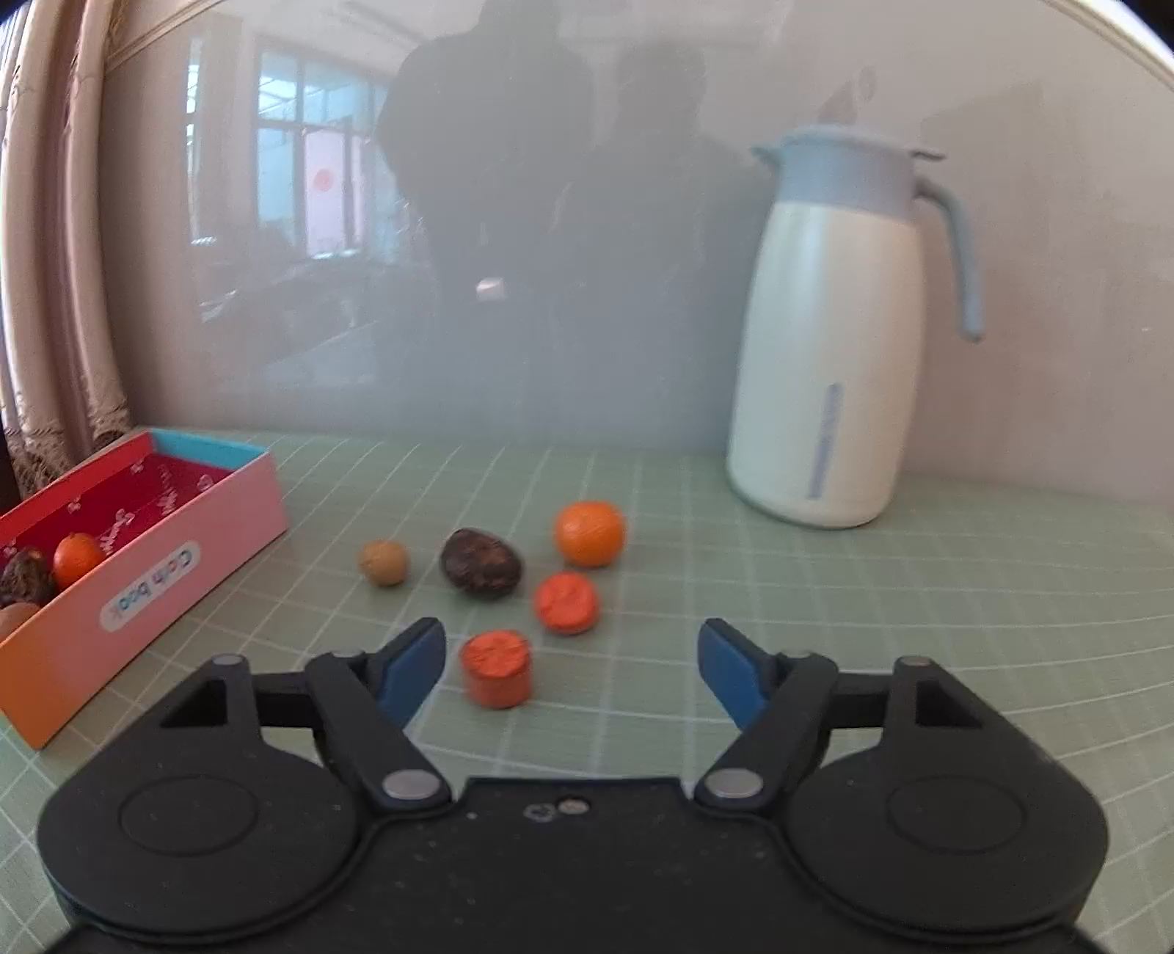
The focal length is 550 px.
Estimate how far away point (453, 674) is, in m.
0.243
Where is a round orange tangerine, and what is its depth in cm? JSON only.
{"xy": [589, 534], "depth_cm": 30.4}
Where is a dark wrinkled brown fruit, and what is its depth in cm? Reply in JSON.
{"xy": [481, 563], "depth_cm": 28.2}
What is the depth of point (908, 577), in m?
0.304
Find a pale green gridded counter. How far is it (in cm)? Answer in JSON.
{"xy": [881, 588], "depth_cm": 29.7}
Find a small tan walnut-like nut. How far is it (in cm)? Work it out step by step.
Pixel: (384, 563)
Edges: (384, 539), (384, 588)
Apparent size = 588 - 539 = 49 px
Physical size ≈ 2.7 cm
Distance = focal length × physical size / apparent size = 550 × 2.7 / 49 = 30.3 cm
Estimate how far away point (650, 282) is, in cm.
43.1
